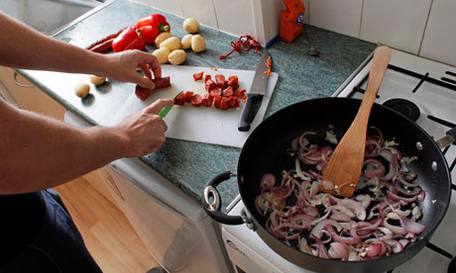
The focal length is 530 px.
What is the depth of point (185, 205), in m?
1.044
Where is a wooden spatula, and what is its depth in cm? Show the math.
Position in the image: (356, 136)
Opposite edges: (334, 193), (386, 46)
Size in pixels = √((386 − 334)² + (193 − 46)²) = 156 px
Actual size ≈ 27.6 cm
Depth = focal length × actual size / size in pixels = 530 × 27.6 / 156 = 93.8 cm
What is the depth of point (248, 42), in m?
1.289
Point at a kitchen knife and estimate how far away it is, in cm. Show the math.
Position in the image: (255, 93)
Opposite edges: (242, 131), (268, 52)
Size in pixels = √((268 − 242)² + (131 − 52)²) = 83 px
Actual size ≈ 17.9 cm
Depth = focal length × actual size / size in pixels = 530 × 17.9 / 83 = 114.3 cm
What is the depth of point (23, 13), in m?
1.662
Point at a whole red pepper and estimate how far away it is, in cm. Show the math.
Position in the image: (128, 41)
Opposite edges: (112, 44), (142, 39)
Size in pixels = √((142 − 112)² + (44 − 39)²) = 30 px
Actual size ≈ 7.7 cm
Depth = focal length × actual size / size in pixels = 530 × 7.7 / 30 = 136.0 cm
